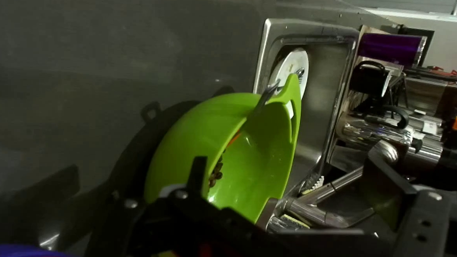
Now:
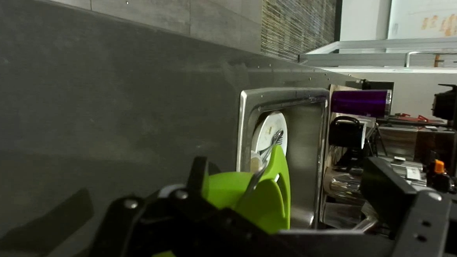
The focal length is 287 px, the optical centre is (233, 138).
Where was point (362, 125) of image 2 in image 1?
[387, 72]
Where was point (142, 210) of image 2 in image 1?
on the gripper
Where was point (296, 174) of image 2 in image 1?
[310, 114]
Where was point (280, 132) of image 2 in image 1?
[301, 71]
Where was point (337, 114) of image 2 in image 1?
[363, 58]
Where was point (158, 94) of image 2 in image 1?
[186, 11]
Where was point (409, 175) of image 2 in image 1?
[424, 129]
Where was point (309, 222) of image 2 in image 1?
[315, 161]
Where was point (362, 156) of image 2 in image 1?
[381, 104]
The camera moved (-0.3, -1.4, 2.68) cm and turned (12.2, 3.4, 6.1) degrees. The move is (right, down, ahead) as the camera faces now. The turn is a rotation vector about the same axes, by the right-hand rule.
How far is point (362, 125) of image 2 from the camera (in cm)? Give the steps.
In image 1: (387, 72)
Lens distortion: small
Corrected for the turn = (387, 72) rotated by (-12.2, -3.4, -6.1) degrees = (357, 121)
Parallax in x = 357 - 362 = -5 px, too small to triangulate
Estimated depth ≈ 86.6 cm
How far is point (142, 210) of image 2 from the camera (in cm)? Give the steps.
In image 1: it moves with the camera, so can't triangulate
Estimated depth ≈ 10.5 cm
